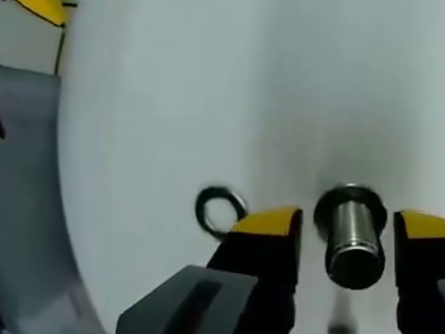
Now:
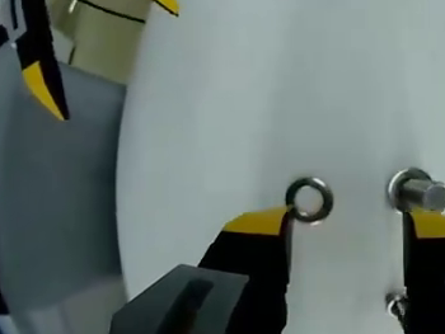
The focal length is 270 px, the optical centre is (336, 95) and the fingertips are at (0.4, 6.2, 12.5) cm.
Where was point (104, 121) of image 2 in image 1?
[47, 118]
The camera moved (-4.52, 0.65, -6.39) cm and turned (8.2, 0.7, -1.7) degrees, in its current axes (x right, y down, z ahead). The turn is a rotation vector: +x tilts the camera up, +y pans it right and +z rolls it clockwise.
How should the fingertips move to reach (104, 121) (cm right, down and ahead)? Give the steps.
In image 1: (47, 118)
Lens distortion: too large to triangulate
Depth by eye: about 20.0 cm
Right of the camera: about -23.7 cm
Down from the camera: about 2.7 cm
From the fingertips = (right, down, depth) - fingertips = (-23.7, 2.7, 20.0) - (0.4, 6.2, 12.5) = (-24.1, -3.5, 7.5) cm
Between the fingers? no
